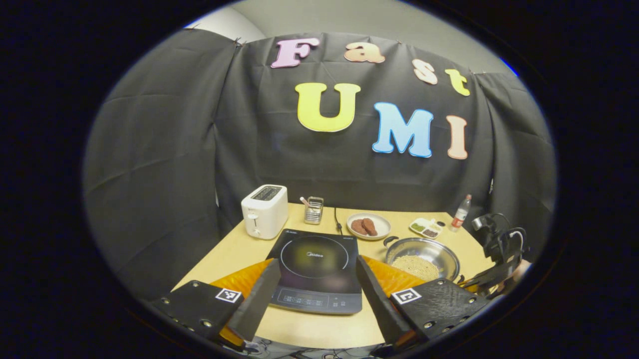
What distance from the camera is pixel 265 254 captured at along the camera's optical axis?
513 millimetres

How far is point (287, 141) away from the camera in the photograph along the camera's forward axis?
850 mm

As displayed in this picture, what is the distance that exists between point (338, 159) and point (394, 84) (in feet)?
2.142

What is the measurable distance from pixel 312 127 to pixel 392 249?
757mm

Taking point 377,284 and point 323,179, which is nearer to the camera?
point 377,284

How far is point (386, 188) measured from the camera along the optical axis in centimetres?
89.7

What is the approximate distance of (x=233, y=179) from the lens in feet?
3.008

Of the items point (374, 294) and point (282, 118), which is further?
point (282, 118)

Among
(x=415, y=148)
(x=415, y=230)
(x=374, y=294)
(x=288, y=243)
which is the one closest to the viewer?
(x=374, y=294)

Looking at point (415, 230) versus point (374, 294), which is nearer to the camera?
point (374, 294)

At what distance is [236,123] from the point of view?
2.660 ft

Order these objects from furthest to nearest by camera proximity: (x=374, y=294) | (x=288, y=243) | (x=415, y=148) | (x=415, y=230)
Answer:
(x=415, y=148)
(x=415, y=230)
(x=288, y=243)
(x=374, y=294)

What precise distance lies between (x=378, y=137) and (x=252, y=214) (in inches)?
30.02

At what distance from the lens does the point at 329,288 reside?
33.9 centimetres

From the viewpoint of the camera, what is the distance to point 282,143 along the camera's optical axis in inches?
33.62

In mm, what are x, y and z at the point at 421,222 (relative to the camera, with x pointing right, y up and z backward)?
(576, -251, -737)

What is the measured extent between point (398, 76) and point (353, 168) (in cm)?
75.4

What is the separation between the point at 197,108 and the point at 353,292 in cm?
115.5

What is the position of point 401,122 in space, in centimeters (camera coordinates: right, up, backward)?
(47.3, 39.5, -76.6)

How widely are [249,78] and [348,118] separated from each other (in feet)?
2.303

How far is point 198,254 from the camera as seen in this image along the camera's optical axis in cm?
66.9

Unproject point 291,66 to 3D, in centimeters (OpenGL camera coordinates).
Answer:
(-17.0, 81.1, -70.3)

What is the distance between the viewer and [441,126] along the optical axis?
2.404ft
